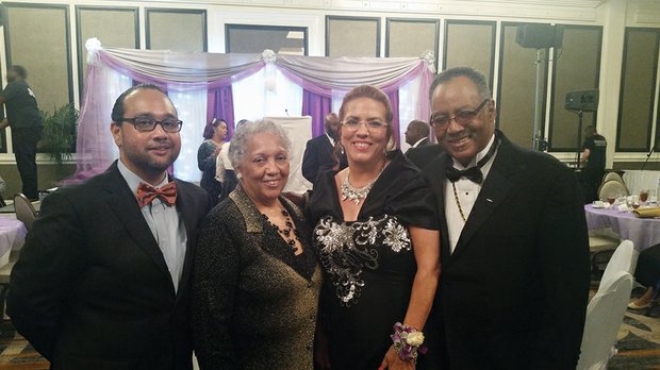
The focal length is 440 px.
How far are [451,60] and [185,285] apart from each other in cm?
749

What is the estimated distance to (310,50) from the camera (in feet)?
25.0

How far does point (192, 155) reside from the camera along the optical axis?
6.88m

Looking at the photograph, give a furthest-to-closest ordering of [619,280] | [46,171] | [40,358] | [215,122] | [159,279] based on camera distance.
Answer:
[46,171], [215,122], [40,358], [619,280], [159,279]

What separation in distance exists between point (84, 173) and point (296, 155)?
316 cm

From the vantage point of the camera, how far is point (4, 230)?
3199 millimetres

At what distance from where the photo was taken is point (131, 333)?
133cm

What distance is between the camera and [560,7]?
806cm

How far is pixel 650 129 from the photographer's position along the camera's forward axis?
27.5ft

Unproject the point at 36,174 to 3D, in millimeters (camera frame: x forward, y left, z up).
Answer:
(6398, 4261, 147)

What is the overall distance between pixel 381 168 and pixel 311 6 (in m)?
6.58

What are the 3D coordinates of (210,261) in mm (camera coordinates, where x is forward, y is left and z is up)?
(1398, 380, -242)

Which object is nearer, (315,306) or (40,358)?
(315,306)

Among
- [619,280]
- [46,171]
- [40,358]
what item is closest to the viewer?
[619,280]

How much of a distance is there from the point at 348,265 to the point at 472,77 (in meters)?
0.75

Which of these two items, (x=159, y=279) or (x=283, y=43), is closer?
(x=159, y=279)

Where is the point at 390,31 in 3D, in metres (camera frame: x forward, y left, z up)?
(7.75, -1.06, 2.71)

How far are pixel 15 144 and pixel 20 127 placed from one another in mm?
289

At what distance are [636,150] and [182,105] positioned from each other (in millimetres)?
8351

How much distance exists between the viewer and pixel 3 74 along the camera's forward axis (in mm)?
6965

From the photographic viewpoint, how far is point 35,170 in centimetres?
631

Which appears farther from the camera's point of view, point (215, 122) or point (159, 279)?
point (215, 122)

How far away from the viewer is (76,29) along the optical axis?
7.03 metres
